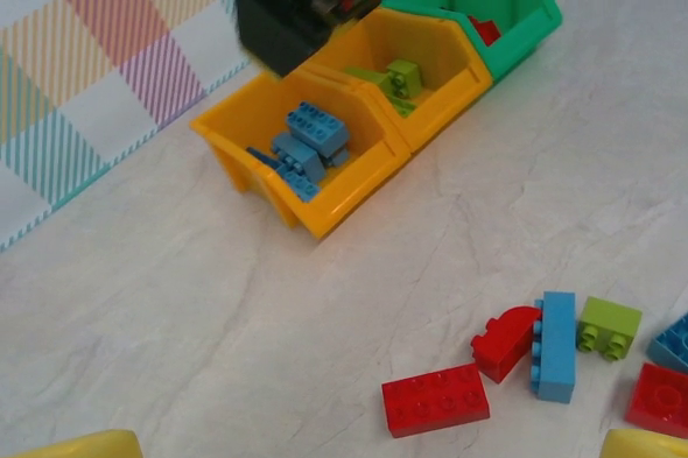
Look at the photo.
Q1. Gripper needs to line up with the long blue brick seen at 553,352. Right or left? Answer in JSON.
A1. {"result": "right"}

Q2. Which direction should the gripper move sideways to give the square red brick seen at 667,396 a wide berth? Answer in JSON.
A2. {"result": "left"}

